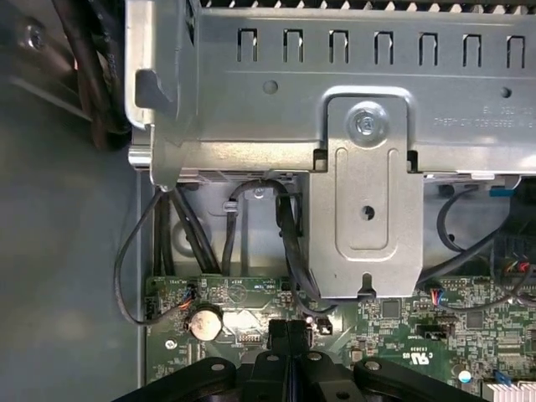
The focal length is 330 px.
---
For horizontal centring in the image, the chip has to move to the left.
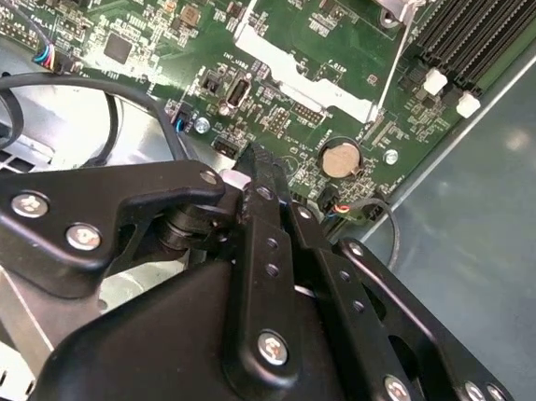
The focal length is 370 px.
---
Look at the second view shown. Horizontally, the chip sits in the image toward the left.
